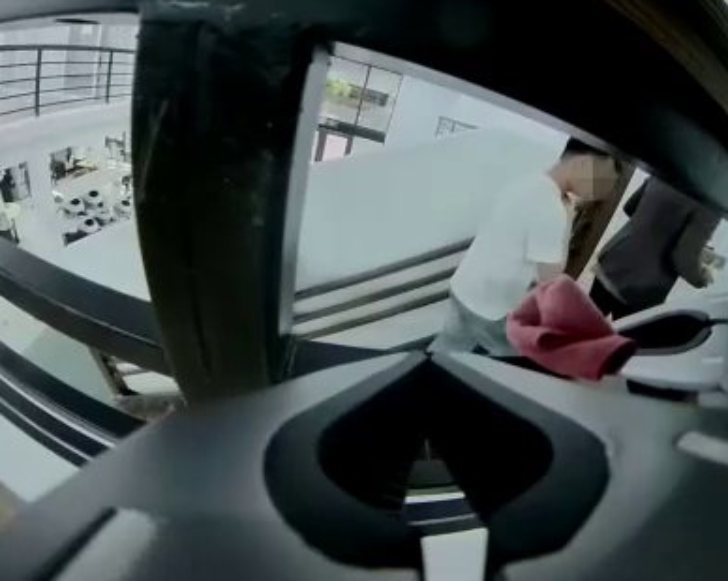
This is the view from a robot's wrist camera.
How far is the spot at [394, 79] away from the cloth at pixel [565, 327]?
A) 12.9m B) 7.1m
B)
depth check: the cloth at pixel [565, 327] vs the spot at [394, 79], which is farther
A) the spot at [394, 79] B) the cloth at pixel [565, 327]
A)
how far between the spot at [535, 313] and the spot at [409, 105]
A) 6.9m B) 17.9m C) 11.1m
A)
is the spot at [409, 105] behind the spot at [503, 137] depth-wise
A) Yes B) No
A)
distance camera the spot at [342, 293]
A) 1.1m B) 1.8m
B)
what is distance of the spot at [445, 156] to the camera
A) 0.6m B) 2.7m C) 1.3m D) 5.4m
C)
